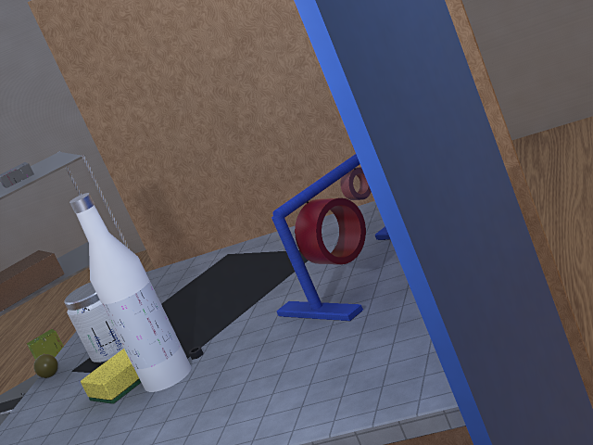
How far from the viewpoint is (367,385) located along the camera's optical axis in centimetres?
136.9

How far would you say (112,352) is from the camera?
1.788 m

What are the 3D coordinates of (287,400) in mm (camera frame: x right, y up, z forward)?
(-11, -227, 1418)

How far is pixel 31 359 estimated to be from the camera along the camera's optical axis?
477.9 centimetres

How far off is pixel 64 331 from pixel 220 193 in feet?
9.362

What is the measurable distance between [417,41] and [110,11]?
0.871m

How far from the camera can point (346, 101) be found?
3.663 feet

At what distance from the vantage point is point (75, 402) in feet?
5.564

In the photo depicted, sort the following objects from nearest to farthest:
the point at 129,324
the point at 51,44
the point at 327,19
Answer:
the point at 327,19 < the point at 129,324 < the point at 51,44

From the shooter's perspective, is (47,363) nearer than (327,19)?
No

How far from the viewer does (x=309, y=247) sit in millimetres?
1592

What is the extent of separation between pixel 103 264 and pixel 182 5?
772mm

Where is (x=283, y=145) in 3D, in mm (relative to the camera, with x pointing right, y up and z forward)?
(-27, 156, 2226)

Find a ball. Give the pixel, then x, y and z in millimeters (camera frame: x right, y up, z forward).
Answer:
[45, 365], at (-413, -236, 1822)

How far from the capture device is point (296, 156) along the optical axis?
2.230 meters

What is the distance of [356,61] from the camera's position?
1.166m

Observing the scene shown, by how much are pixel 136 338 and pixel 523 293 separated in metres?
0.613
